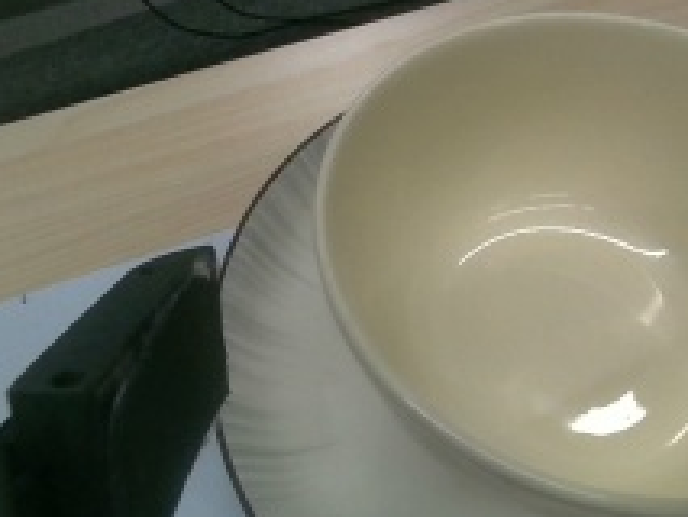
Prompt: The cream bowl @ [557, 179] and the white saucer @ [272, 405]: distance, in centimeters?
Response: 10.1 cm

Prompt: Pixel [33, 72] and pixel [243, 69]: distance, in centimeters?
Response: 109.8 cm

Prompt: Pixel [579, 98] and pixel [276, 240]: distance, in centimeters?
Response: 9.1 cm

